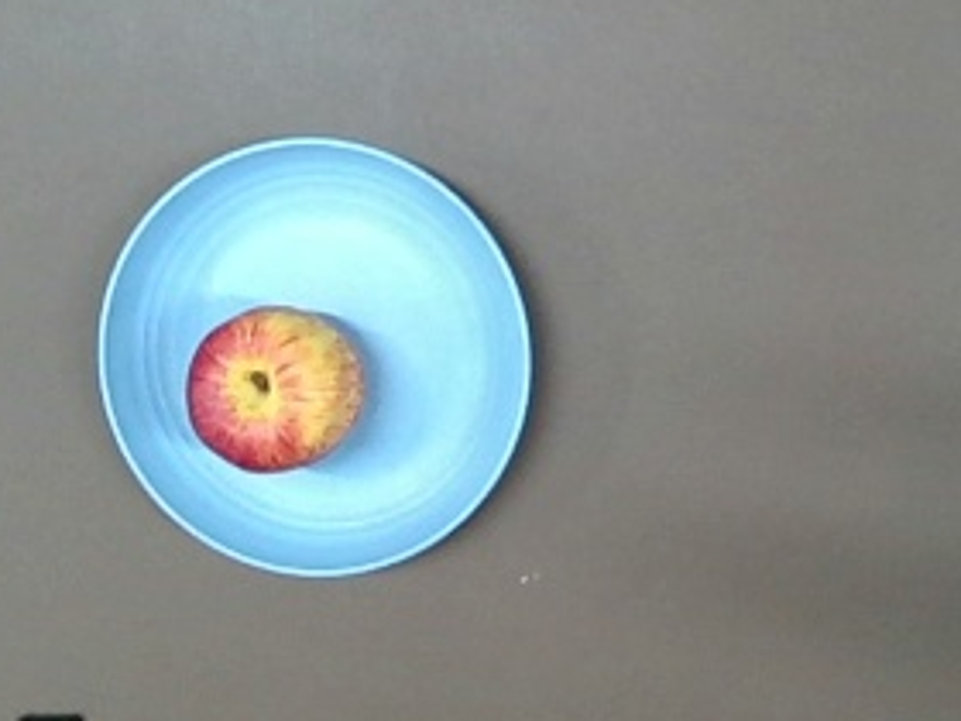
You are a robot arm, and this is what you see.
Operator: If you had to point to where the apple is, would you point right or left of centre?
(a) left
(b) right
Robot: a
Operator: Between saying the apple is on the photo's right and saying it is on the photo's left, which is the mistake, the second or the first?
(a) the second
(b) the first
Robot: b
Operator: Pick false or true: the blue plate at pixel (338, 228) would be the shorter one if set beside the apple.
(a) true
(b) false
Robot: b
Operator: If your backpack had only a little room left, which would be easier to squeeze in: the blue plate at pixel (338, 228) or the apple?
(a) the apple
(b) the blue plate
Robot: a
